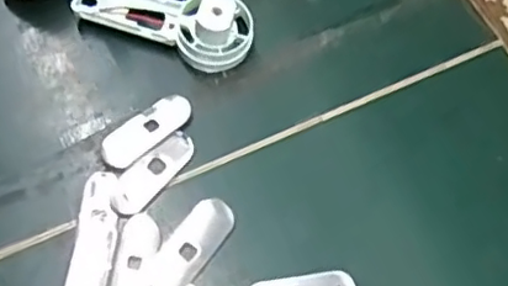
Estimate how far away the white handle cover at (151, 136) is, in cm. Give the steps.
Endpoints: (103, 161), (188, 100)
Actual span ≈ 5.2 cm
Span in pixels = √((188 − 103)² + (161 − 100)²) = 105 px
Focal length ≈ 730 px
Depth = focal length × actual span ÷ span in pixels = 730 × 5.2 ÷ 105 = 36.2 cm
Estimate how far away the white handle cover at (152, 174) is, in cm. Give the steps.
Endpoints: (187, 135), (114, 209)
Actual span ≈ 5.0 cm
Span in pixels = √((187 − 114)² + (209 − 135)²) = 104 px
Depth = focal length × actual span ÷ span in pixels = 730 × 5.0 ÷ 104 = 35.1 cm
